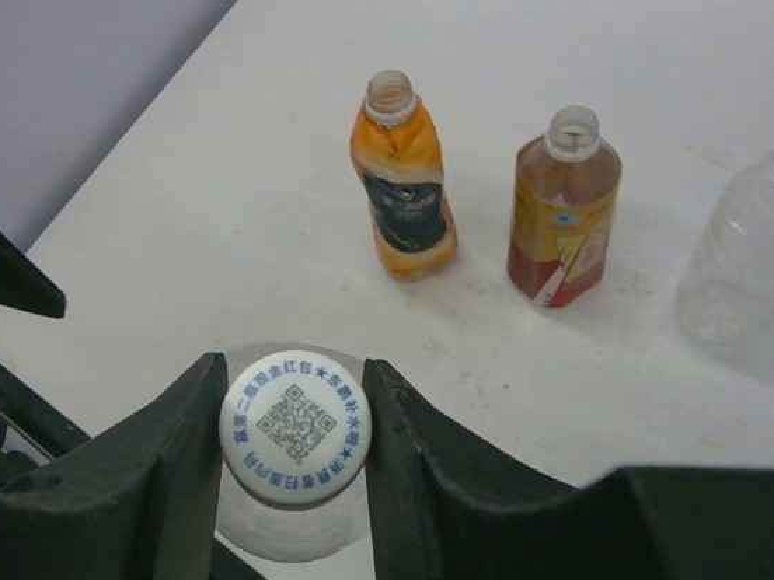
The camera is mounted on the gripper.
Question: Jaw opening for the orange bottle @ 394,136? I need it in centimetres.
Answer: To fit around the orange bottle @ 394,136, the fingers should spread 5.6 cm.

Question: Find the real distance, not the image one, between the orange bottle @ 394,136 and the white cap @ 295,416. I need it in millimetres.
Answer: As the crow flies, the orange bottle @ 394,136 to the white cap @ 295,416 is 297 mm.

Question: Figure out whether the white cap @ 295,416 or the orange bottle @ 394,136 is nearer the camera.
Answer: In the comparison between the orange bottle @ 394,136 and the white cap @ 295,416, the closer to the camera is the white cap.

